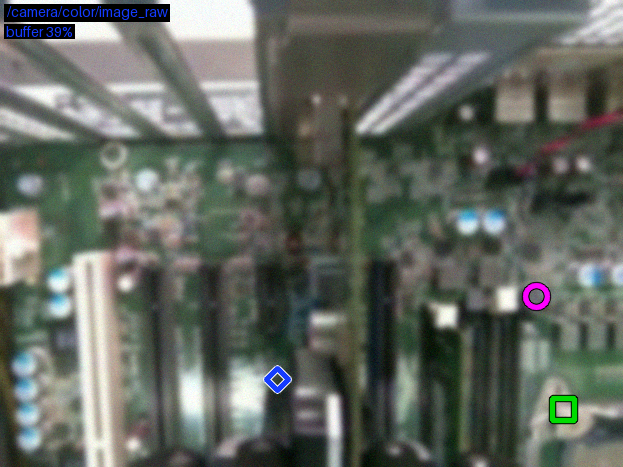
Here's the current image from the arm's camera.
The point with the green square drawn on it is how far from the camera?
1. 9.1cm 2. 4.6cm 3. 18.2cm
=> 3.
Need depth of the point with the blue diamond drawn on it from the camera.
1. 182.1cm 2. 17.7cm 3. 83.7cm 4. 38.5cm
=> 2.
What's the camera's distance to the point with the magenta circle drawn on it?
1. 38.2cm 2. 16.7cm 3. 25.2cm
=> 2.
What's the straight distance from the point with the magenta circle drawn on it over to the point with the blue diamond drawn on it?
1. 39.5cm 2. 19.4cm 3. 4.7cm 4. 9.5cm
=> 4.
